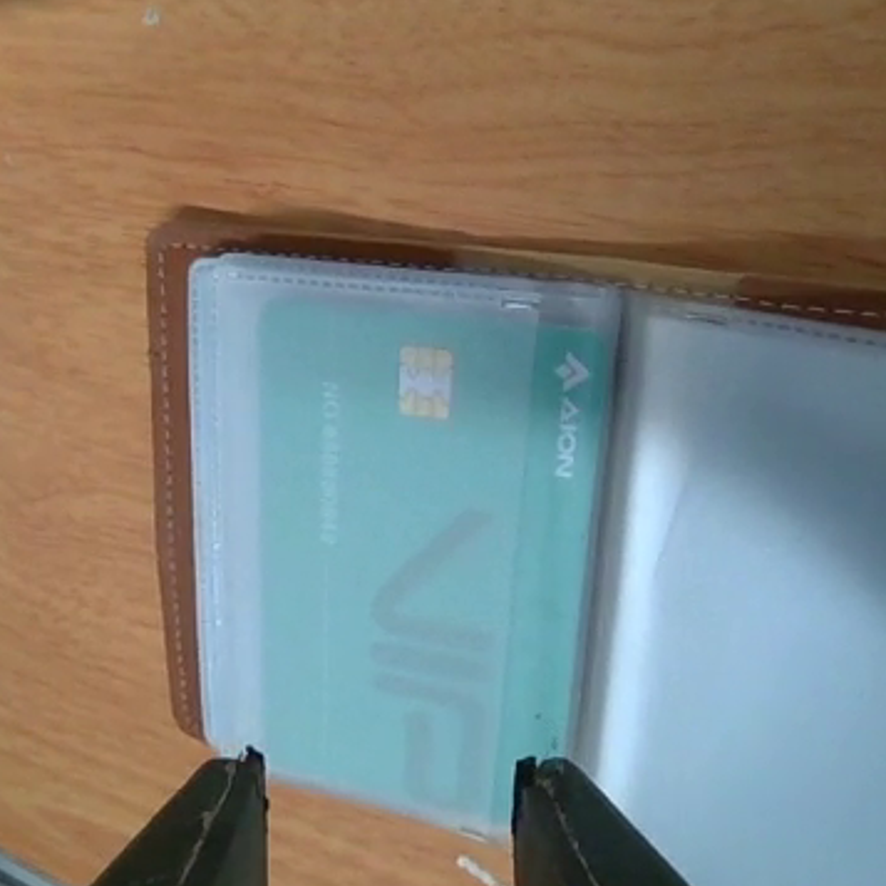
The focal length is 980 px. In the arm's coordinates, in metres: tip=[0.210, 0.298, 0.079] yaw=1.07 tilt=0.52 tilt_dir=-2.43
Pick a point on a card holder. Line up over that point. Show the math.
Card holder: at (850, 572)
Going straight down, the gripper lands at: (583, 592)
Error right in the image ≈ 0.037 m
Error up in the image ≈ 0.014 m
Image right, in the arm's axes = (cos(yaw), sin(yaw)) = (cos(1.07), sin(1.07)) = (0.480, 0.877)
Image up, in the arm's axes = (-sin(yaw), cos(yaw)) = (-0.877, 0.480)
Move = error right × image right + error up × image up = 0.037 × (0.480, 0.877) + 0.014 × (-0.877, 0.480) = (0.005, 0.039) m
New position = tip + move = (0.210, 0.298) + (0.005, 0.039) = (0.215, 0.337) m
Distance to move = √(0.005² + 0.039²) = 0.039 m
Already lined up (within 0.02 m)? 0.039 ≥ 0.02, so no
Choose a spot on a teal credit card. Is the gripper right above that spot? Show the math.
Teal credit card: at (430, 435)
Going straight down, the gripper lands at: (583, 592)
Error right in the image ≈ -0.024 m
Error up in the image ≈ 0.022 m
Image right, in the arm's axes = (cos(yaw), sin(yaw)) = (cos(1.07), sin(1.07)) = (0.480, 0.877)
Image up, in the arm's axes = (-sin(yaw), cos(yaw)) = (-0.877, 0.480)
Move = error right × image right + error up × image up = -0.024 × (0.480, 0.877) + 0.022 × (-0.877, 0.480) = (-0.031, -0.010) m
New position = tip + move = (0.210, 0.298) + (-0.031, -0.010) = (0.179, 0.288) m
Distance to move = √((-0.031)² + (-0.010)²) = 0.033 m
Lined up (within 0.02 m)? 0.033 ≥ 0.02, so no
